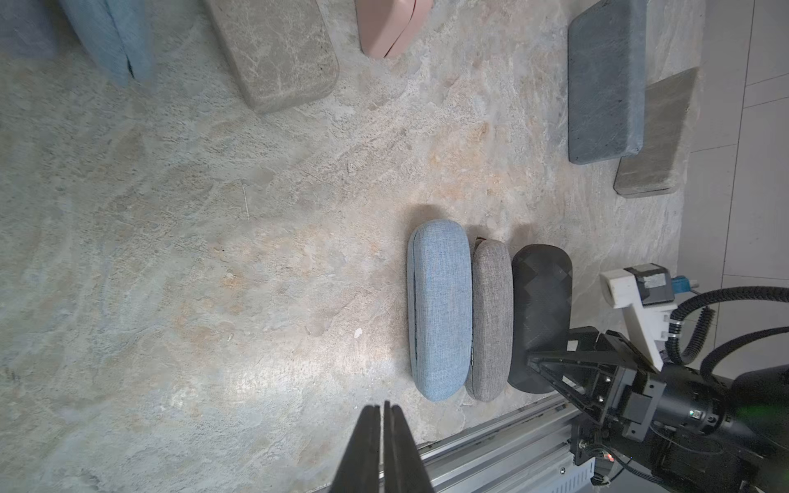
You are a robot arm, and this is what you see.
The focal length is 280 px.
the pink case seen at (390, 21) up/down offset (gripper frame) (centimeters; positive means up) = 13.8
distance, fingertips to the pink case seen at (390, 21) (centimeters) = 21.8
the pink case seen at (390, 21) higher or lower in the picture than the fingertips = higher
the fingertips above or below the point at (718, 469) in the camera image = above
